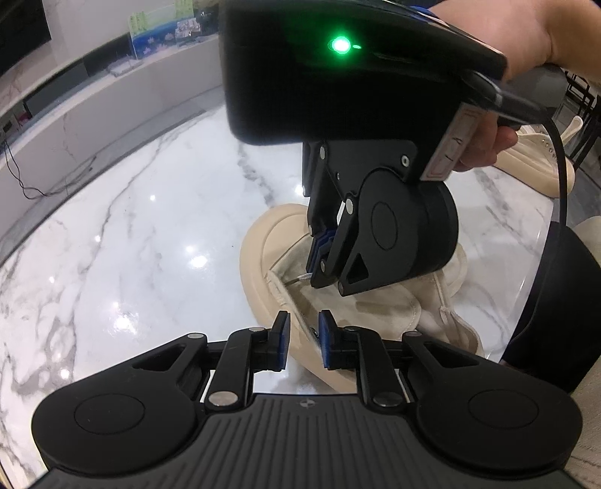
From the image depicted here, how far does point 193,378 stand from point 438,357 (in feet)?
0.273

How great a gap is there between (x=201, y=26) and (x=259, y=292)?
1642 mm

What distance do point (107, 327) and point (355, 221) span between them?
0.279 meters

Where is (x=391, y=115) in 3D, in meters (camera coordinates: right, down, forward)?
(0.021, -0.034, 0.062)

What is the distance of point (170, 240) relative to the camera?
0.299 meters

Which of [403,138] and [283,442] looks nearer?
[283,442]

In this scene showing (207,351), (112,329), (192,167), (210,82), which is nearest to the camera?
(207,351)

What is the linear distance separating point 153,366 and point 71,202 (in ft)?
1.468

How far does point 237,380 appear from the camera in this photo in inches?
2.75

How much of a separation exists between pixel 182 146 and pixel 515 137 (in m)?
0.438

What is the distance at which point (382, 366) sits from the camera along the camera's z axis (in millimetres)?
80

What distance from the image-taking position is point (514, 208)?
336 millimetres

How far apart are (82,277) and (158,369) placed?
0.303 meters

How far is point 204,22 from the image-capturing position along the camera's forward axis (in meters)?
1.099

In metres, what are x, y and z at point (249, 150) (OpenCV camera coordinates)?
(-0.083, -0.145, 0.385)

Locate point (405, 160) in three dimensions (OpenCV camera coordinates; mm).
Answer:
(32, -28, 81)

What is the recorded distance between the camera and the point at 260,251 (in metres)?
0.225

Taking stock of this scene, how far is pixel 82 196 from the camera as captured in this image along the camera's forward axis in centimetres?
34.6

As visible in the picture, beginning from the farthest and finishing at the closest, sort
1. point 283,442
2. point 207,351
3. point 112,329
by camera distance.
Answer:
point 112,329, point 207,351, point 283,442

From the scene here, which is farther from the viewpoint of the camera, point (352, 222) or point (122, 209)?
point (122, 209)

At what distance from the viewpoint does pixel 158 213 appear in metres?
0.322

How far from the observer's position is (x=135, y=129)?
3.829ft

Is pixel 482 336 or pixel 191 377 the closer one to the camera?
pixel 191 377
